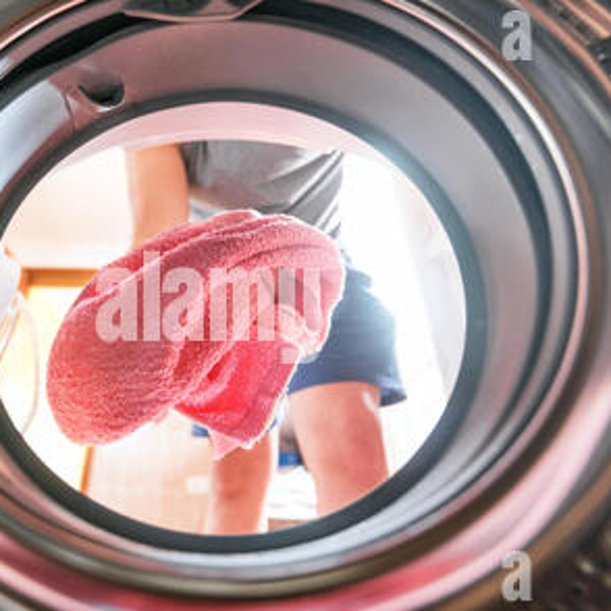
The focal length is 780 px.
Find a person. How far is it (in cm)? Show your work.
Pixel: (348, 346)
Endpoints: (227, 142), (343, 503)
Size in pixels = √((343 − 227)² + (503 − 142)²) = 379 px
Real size ≈ 93.0 cm
Depth = focal length × real size ÷ size in pixels = 780 × 93.0 ÷ 379 = 191.4 cm
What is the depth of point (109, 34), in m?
1.308
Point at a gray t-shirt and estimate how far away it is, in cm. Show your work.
Pixel: (264, 181)
Endpoints: (188, 169), (339, 190)
Size in pixels = √((339 − 188)² + (190 − 169)²) = 152 px
Real size ≈ 38.1 cm
Depth = focal length × real size ÷ size in pixels = 780 × 38.1 ÷ 152 = 195.5 cm
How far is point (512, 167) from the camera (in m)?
1.187
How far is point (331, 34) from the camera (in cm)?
128.6
